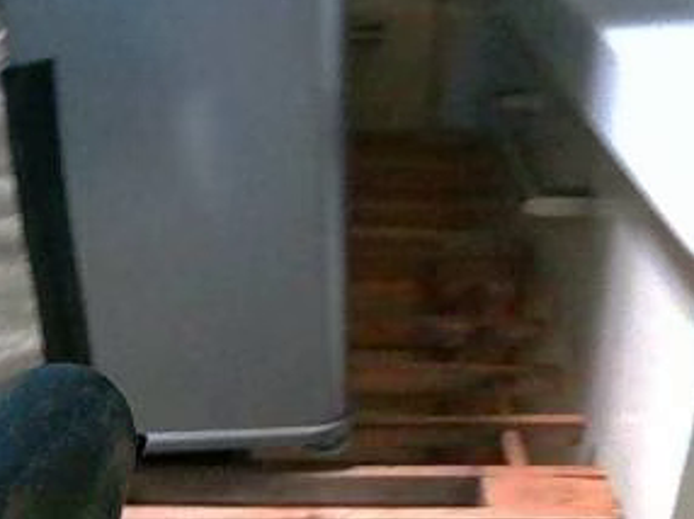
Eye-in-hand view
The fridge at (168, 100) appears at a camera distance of 12.0 inches.
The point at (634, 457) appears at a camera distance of 14.1 inches.
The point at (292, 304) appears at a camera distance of 13.2 inches.
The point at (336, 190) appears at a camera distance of 12.6 inches.
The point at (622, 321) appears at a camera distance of 14.8 inches.
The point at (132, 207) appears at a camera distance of 12.6 inches.
